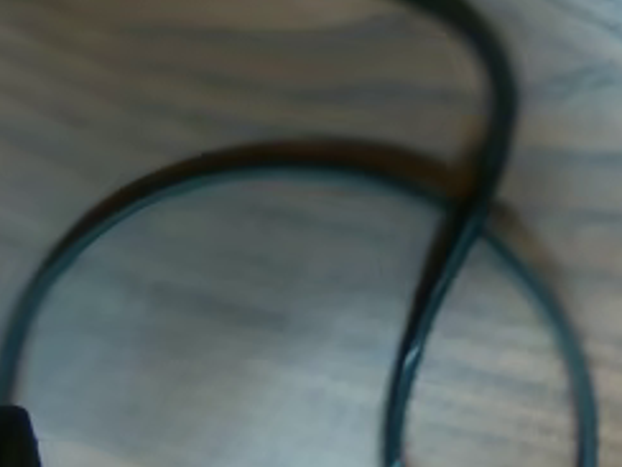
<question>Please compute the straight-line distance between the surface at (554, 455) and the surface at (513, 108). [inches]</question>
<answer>3.3 inches</answer>
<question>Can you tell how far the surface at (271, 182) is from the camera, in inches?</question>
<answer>6.7 inches</answer>
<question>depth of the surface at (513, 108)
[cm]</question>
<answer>15.8 centimeters</answer>
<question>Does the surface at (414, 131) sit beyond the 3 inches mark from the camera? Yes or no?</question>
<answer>Yes</answer>
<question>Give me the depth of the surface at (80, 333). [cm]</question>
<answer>18.7 centimeters</answer>
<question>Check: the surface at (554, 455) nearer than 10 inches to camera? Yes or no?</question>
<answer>Yes</answer>
